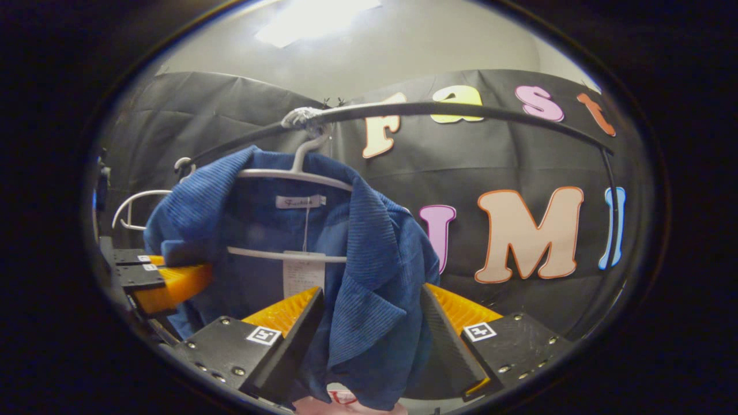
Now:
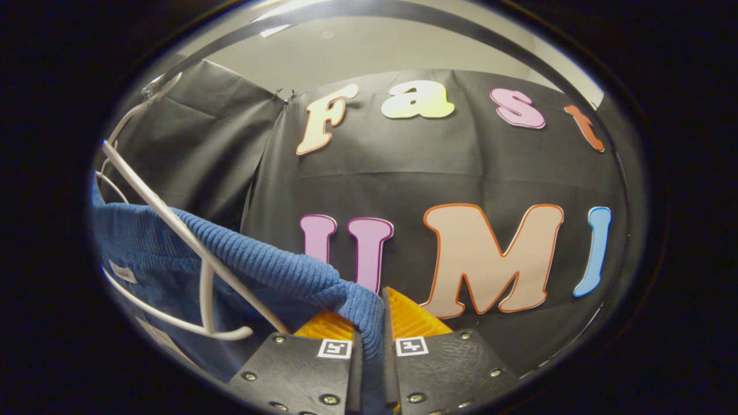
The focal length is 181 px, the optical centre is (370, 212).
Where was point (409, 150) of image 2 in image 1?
[460, 150]
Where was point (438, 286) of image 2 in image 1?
[491, 256]
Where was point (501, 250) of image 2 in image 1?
[536, 224]
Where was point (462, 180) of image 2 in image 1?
[503, 171]
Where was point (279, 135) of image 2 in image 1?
[339, 141]
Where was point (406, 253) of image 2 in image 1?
[466, 230]
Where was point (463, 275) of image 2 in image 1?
[509, 245]
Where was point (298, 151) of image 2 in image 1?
[365, 155]
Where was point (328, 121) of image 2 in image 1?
[387, 128]
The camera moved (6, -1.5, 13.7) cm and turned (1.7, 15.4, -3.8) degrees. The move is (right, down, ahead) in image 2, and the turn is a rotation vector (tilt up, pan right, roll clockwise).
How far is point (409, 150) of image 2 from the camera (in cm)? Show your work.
Match in image 1: (460, 150)
Lens distortion: too large to triangulate
Depth by eye ≈ 44.7 cm
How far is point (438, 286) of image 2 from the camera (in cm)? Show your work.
Match in image 1: (491, 256)
Lens distortion: too large to triangulate
Depth by eye ≈ 35.3 cm
